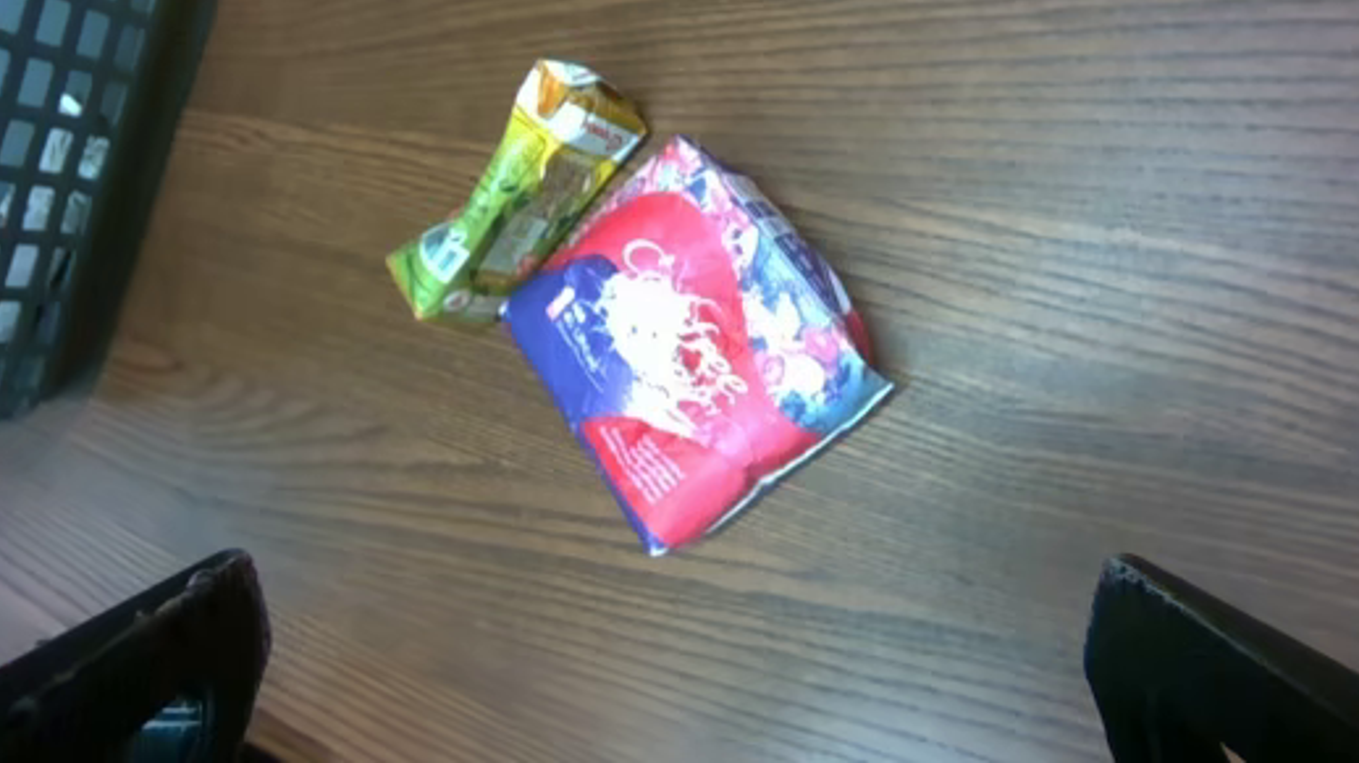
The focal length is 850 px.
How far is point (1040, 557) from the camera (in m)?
0.33
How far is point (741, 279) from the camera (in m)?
0.33
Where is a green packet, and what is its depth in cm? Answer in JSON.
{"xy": [465, 263], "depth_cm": 39.1}
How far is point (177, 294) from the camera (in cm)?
56.0
